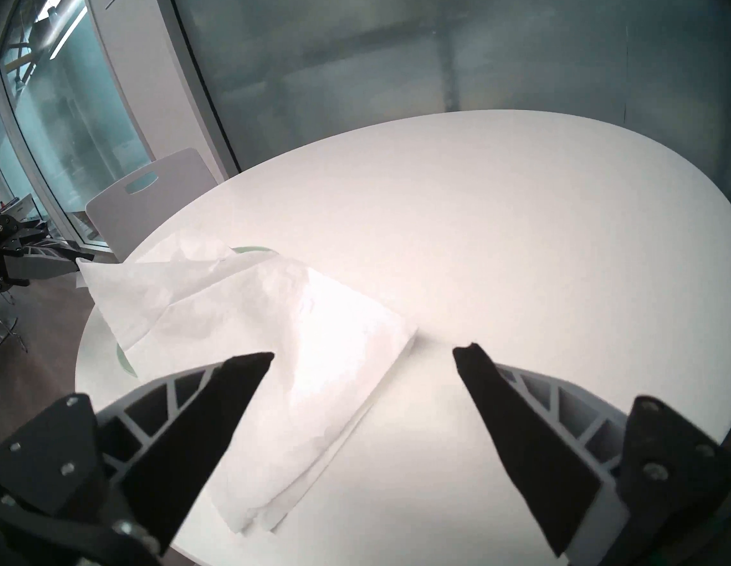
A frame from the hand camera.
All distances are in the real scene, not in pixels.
distance point (143, 208) and point (456, 379)
Tell me briefly. -> Approximately 116.9 cm.
Tell me how far into the scene point (280, 442) sits, measured from the camera. Tell me briefly. -> It's 19.7 cm away.
point (456, 379) vs point (143, 208), which is further away
Tell me briefly. -> Looks like point (143, 208).
